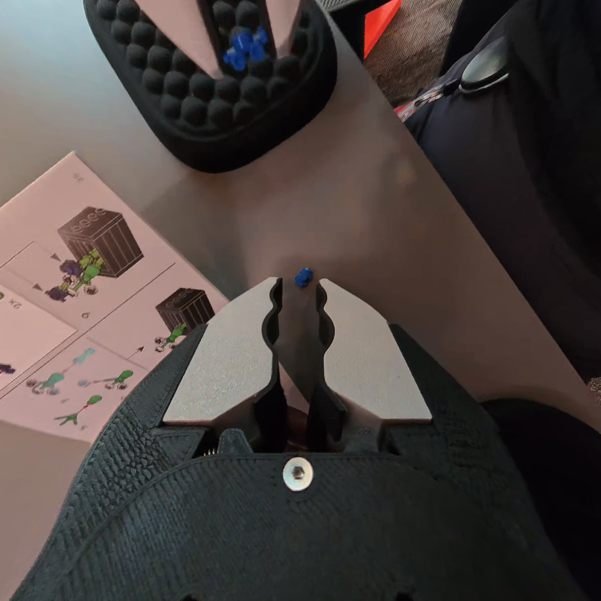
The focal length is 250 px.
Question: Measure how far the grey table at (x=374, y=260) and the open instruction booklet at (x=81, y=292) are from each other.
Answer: 14.4 centimeters.

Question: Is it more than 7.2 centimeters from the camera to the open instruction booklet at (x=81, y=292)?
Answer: Yes.

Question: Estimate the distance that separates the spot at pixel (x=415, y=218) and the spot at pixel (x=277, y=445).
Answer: 14.9 centimeters.

